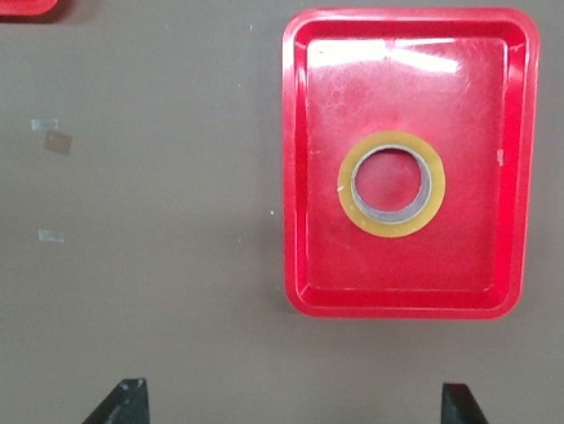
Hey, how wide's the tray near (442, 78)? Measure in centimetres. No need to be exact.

26 centimetres

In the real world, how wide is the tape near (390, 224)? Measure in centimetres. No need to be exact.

11 centimetres

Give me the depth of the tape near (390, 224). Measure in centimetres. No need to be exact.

53 centimetres

